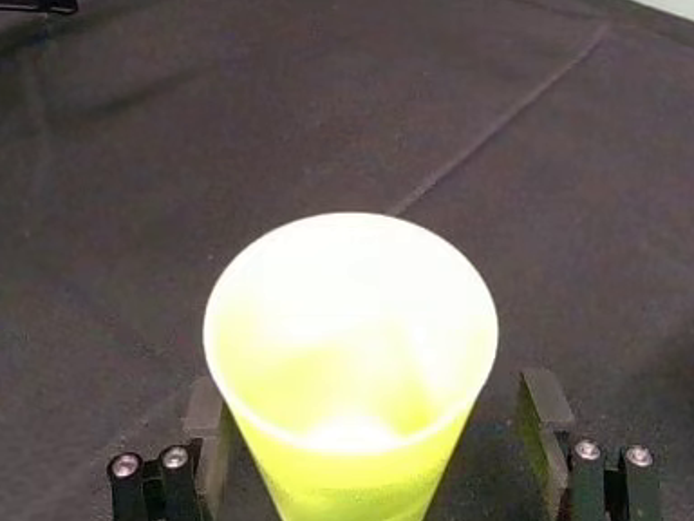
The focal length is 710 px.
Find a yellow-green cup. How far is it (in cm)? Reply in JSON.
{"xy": [351, 335], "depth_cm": 19.5}
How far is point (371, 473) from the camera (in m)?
0.139
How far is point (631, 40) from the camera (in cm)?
39.5
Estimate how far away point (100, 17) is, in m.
0.433
